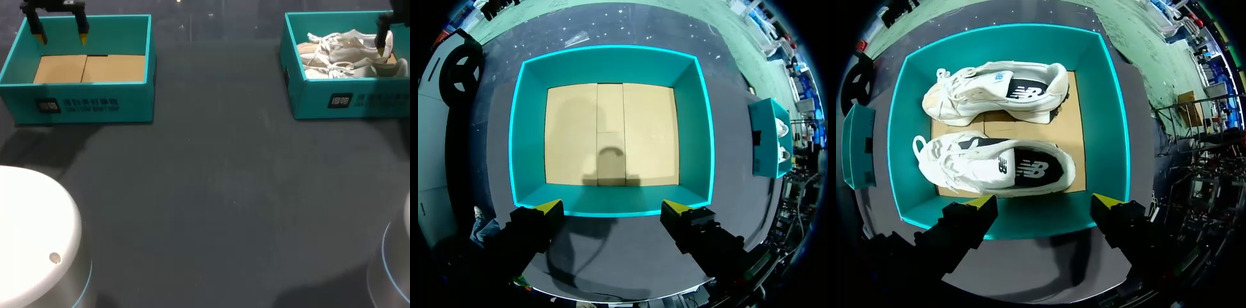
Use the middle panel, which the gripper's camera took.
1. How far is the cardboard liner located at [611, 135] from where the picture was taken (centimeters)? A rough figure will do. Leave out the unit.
33
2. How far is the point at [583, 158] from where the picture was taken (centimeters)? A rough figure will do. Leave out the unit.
33
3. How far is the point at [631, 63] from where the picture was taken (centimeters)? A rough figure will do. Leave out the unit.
24
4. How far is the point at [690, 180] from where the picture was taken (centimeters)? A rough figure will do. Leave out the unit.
28
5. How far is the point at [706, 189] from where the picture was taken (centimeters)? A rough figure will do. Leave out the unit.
21
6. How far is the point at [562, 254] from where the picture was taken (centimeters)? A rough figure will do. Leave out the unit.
33
